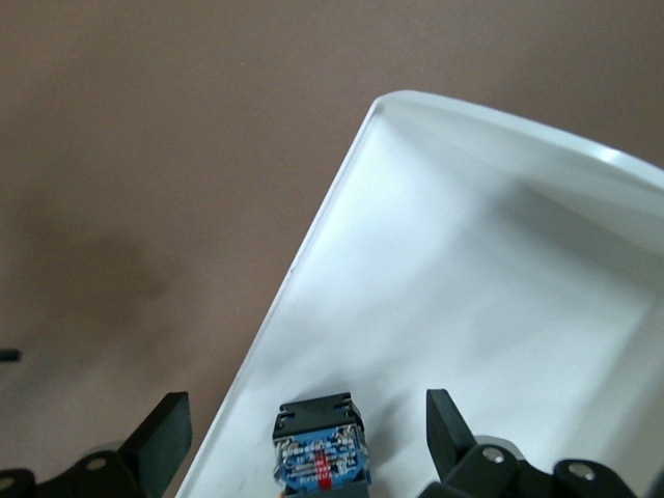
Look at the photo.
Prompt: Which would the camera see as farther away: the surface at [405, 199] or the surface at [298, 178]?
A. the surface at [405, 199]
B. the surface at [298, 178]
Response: B

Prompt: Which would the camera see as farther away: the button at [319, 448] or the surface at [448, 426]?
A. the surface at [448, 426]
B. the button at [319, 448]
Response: B

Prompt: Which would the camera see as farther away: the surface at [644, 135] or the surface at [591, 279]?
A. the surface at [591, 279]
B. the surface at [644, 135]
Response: B

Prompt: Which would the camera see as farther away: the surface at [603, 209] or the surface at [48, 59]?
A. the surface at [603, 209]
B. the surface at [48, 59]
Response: B

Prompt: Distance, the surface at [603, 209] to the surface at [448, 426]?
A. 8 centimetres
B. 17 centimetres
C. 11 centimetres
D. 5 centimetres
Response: C

